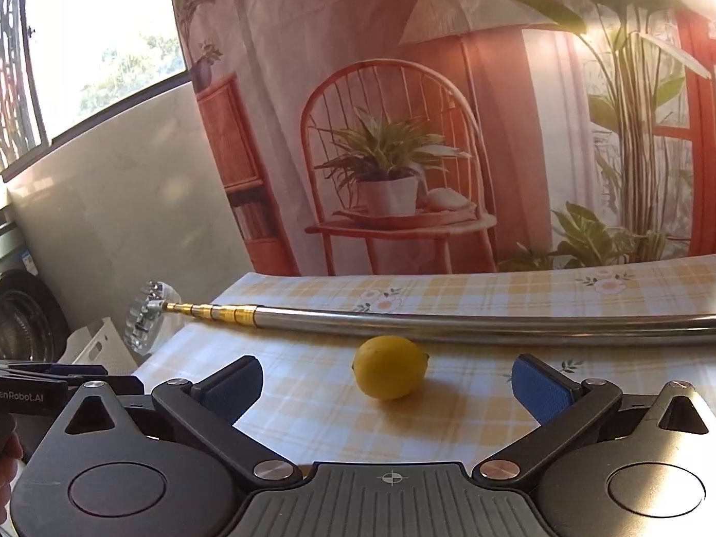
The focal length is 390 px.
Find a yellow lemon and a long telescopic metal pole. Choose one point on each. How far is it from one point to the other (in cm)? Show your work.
Yellow lemon: at (390, 367), depth ≈ 29.9 cm
Long telescopic metal pole: at (508, 322), depth ≈ 33.4 cm
Gap across the image ≈ 11.1 cm
Depth gap = 33.4 - 29.9 = 3.5 cm
Total distance = sqrt(gap across the image^2 + depth gap^2) = sqrt(11.1^2 + 3.5^2) = 11.6 cm
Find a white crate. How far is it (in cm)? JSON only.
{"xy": [94, 343], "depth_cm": 94.6}
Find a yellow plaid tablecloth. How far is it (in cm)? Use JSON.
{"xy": [654, 367], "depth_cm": 26.0}
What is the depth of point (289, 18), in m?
0.681
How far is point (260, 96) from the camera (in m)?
0.810
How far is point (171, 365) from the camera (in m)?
0.446
